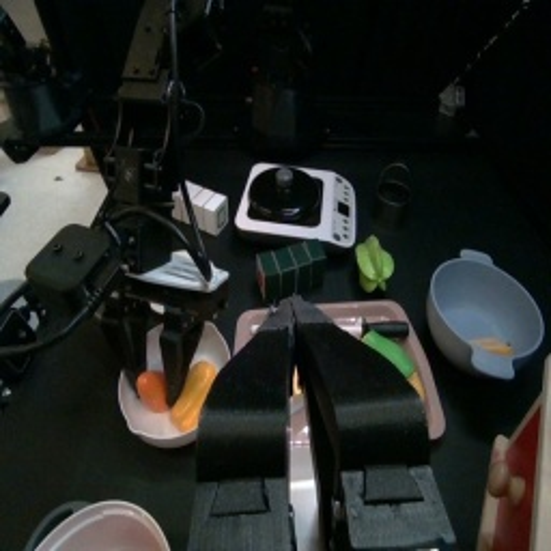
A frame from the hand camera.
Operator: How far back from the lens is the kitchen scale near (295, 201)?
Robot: Around 514 millimeters.
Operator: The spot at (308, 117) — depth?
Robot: Around 719 millimeters.
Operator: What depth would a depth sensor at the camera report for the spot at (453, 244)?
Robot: Around 547 millimeters.
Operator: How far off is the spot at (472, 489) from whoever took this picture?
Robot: Around 320 millimeters.
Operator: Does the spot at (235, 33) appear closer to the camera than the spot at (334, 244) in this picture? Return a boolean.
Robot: False
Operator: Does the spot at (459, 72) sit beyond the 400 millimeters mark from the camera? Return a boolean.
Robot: True
